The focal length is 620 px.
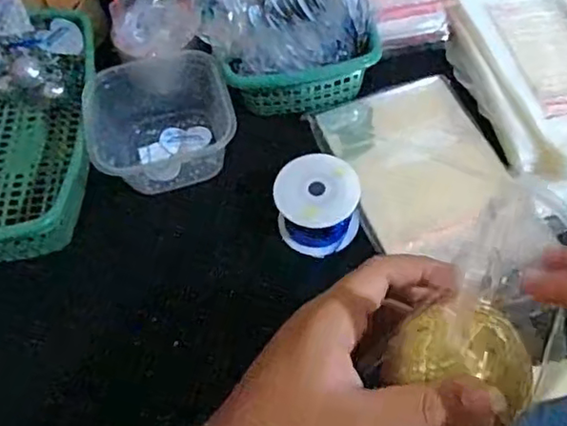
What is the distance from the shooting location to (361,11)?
54.8 cm

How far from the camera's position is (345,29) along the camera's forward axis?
0.539 metres

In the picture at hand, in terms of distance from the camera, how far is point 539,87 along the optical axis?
536mm

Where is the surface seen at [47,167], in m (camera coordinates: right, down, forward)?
(-0.211, -0.044, 0.585)

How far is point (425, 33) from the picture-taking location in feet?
2.016

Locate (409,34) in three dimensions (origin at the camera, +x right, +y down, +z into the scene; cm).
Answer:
(12.9, -18.3, 61.5)

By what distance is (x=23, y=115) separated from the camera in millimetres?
619

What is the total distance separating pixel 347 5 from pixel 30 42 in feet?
0.952

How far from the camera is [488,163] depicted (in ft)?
1.740

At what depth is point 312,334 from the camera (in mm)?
299

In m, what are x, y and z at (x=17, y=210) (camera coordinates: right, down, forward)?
(-0.227, -0.005, 0.564)

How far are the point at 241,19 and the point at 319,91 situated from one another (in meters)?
0.095

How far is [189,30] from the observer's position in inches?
22.86

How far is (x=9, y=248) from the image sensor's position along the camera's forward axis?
0.516 meters
